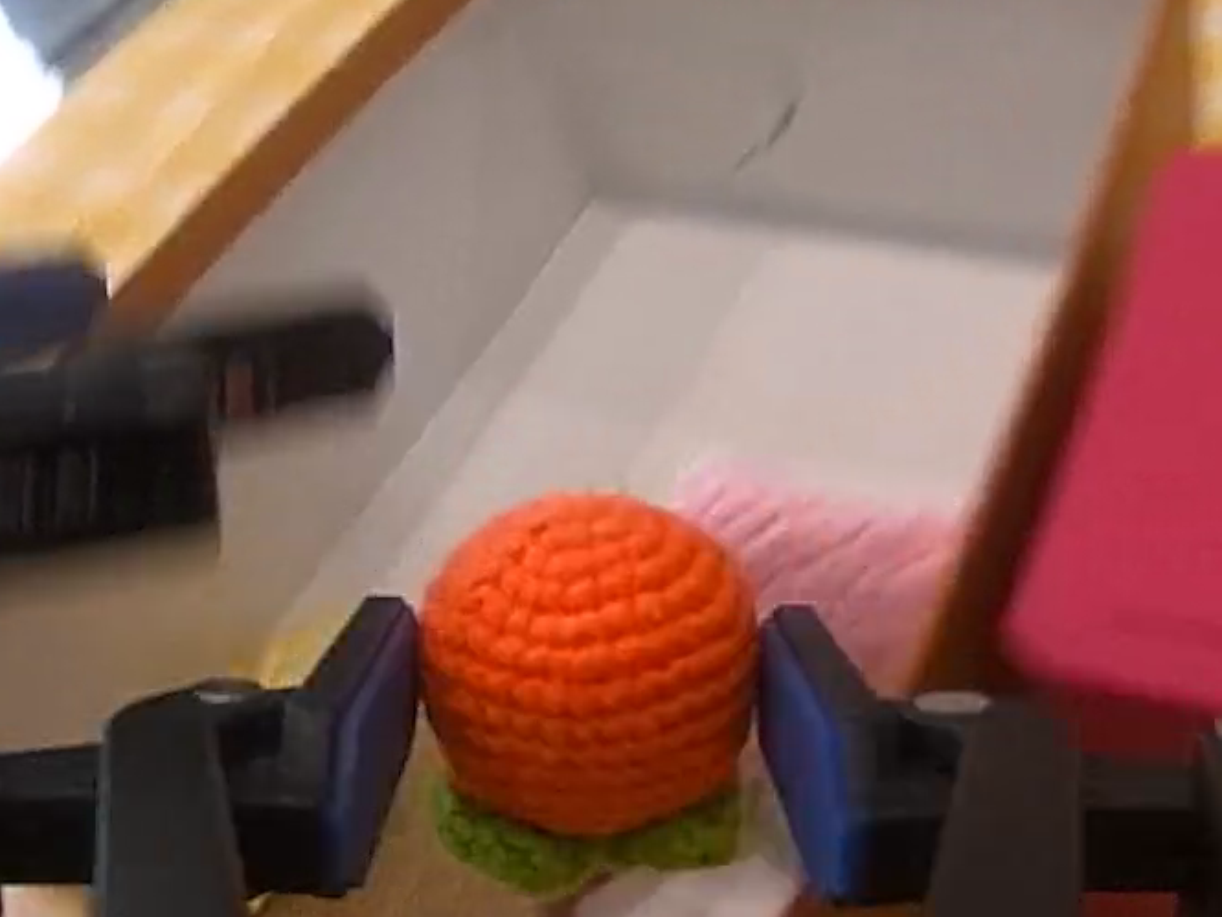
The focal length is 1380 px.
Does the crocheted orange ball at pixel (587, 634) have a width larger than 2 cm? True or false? true
